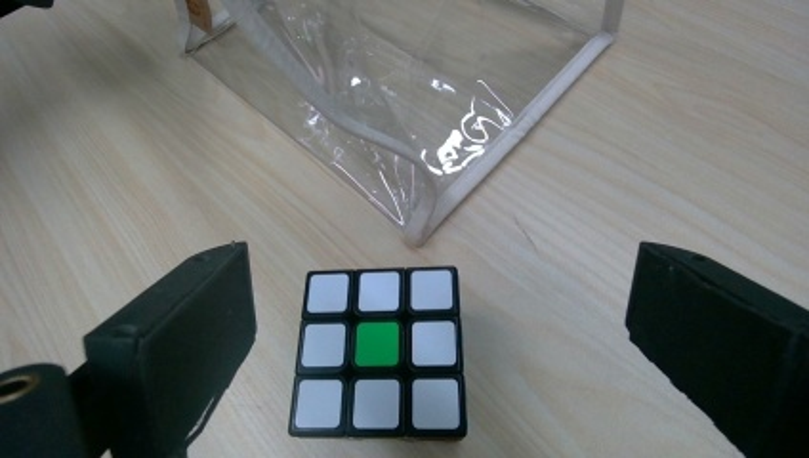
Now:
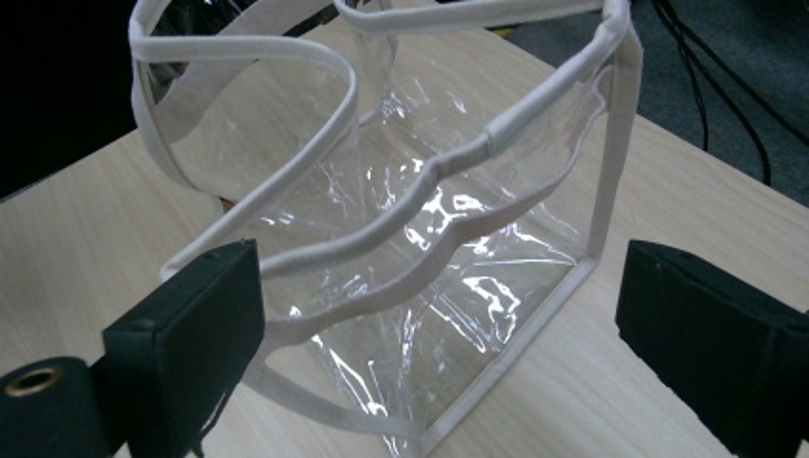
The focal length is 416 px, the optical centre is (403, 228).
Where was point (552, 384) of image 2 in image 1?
[576, 146]
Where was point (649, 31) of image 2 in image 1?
out of view
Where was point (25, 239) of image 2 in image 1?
out of view
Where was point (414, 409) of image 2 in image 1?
[423, 181]
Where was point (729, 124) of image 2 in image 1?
hidden
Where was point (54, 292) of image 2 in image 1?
out of view
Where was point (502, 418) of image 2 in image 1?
[523, 181]
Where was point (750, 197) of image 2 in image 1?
out of view
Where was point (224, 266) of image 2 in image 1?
on the gripper
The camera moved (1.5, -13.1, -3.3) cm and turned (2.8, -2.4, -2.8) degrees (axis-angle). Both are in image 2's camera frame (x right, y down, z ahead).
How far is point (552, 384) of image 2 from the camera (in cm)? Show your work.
Same point in image 1: (576, 146)
Lens distortion: small
Without the rotation = (576, 146) rotated by (-2.8, 2.4, 2.8) degrees = (599, 175)
Shift in y = 175 - 384 = -209 px
Pixels from centre = 175 - 228 = -53 px
Depth = (focal length * move down - pixels from centre * move ahead) / shift = (416 * (-13.1) - (-53) * (-3.3)) / (-209) = (-5449.6 - 174.9) / (-209) = -5624.5 / (-209) = 26.9 cm
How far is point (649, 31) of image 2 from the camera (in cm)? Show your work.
Same point in image 1: out of view, so can't triangulate
Depth ~ 140.2 cm
